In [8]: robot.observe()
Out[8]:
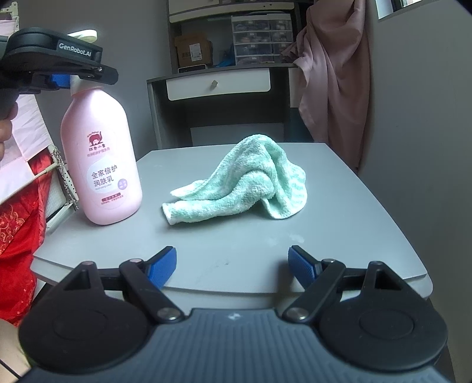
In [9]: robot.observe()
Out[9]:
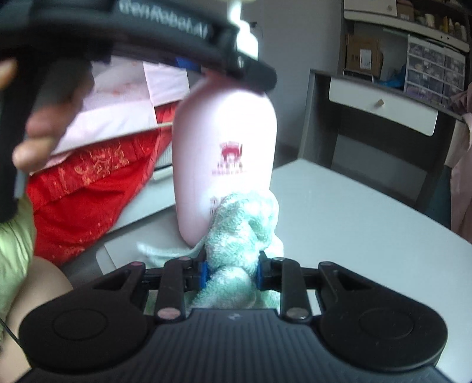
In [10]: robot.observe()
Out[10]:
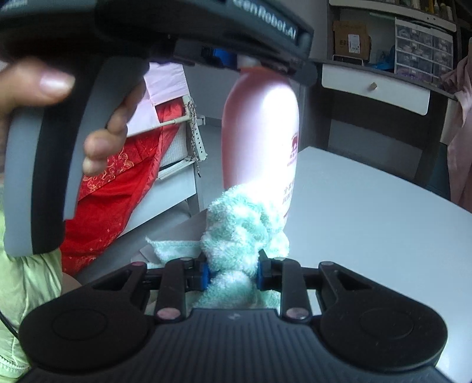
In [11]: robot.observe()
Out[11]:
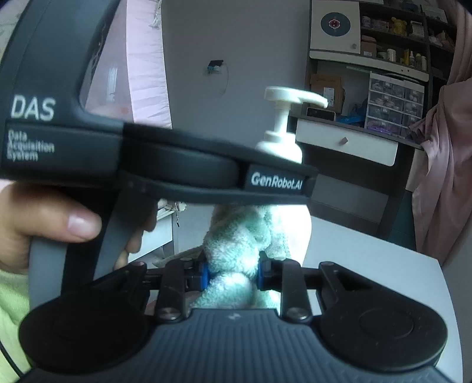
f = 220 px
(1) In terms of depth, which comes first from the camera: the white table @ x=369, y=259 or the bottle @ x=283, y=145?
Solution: The bottle.
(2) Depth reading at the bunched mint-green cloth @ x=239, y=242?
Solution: 0.111 m.
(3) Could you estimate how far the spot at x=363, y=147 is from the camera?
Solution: 1.040 m.
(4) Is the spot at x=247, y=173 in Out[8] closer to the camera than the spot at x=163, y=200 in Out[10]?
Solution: Yes.
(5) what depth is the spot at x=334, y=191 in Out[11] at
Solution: 1.817 m.
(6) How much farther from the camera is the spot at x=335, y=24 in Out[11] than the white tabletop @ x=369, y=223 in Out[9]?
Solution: 0.871 m.
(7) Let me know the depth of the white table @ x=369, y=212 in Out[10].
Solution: 0.271 m.
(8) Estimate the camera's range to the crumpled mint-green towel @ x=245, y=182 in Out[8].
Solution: 0.218 m.
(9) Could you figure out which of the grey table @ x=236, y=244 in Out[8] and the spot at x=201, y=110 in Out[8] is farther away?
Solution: The spot at x=201, y=110 in Out[8].
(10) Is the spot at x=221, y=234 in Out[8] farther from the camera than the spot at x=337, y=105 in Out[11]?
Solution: No.
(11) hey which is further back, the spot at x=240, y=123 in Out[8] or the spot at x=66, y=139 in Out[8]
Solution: The spot at x=240, y=123 in Out[8].
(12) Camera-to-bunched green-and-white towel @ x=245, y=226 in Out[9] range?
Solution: 0.119 m.
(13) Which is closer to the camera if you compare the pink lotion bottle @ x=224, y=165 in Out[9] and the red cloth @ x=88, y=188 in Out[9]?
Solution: The pink lotion bottle.
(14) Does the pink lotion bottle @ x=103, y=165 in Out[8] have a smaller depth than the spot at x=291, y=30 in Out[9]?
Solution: Yes.
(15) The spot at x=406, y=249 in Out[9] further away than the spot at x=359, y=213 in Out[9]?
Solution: No.
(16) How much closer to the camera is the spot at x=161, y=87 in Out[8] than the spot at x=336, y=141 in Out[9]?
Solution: 0.392 m.
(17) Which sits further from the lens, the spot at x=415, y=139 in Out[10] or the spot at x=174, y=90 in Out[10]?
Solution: The spot at x=415, y=139 in Out[10].
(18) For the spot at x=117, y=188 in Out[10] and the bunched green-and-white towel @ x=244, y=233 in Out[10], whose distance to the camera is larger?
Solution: The spot at x=117, y=188 in Out[10].
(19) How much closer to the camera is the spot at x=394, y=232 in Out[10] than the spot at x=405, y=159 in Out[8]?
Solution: 0.487 m.
